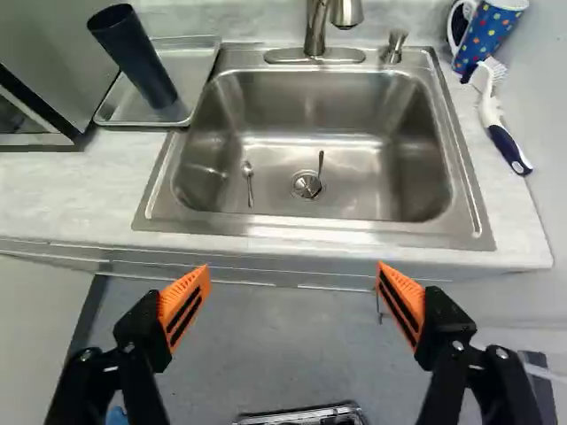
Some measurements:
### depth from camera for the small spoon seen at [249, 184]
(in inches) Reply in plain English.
The camera sees the small spoon seen at [249, 184] at a depth of 25.5in.

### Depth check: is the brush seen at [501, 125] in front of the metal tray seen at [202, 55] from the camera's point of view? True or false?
True.

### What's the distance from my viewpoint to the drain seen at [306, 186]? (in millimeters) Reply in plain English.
From the viewpoint of this photo, the drain seen at [306, 186] is 644mm away.

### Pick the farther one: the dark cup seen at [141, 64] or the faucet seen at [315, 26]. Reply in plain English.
Seen from the camera, of the dark cup seen at [141, 64] and the faucet seen at [315, 26] the further one is the faucet.

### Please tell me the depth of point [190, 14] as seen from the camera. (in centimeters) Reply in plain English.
Point [190, 14] lies at roughly 54.6cm from the camera.

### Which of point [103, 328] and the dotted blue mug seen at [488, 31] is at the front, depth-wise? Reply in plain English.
Comparing point [103, 328] with the dotted blue mug seen at [488, 31], the nearer to the camera is the dotted blue mug seen at [488, 31].

